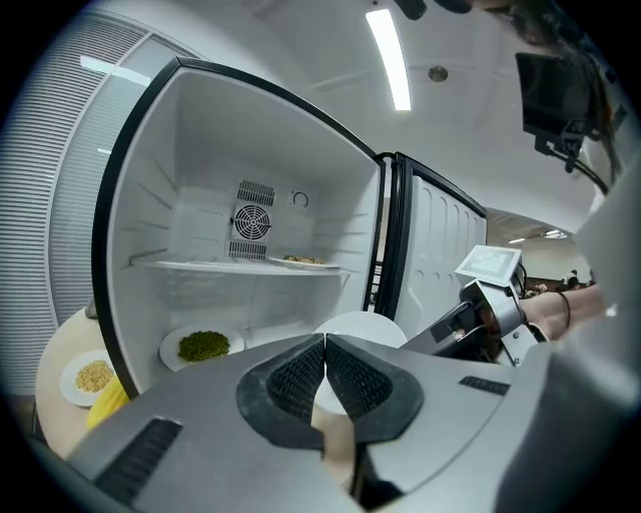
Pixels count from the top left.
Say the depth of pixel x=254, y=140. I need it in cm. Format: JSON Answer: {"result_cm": 22.5}
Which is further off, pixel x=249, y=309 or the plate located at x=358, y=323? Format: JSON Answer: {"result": "pixel x=249, y=309"}
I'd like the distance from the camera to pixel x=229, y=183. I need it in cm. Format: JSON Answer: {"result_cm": 29.7}
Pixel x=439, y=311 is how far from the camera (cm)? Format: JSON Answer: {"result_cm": 31.8}
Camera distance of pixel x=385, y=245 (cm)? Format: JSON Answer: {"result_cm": 27.7}
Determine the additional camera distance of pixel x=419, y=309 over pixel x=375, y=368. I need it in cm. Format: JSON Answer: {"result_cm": 23.8}
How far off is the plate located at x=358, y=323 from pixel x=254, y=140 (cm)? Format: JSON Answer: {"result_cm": 35.2}
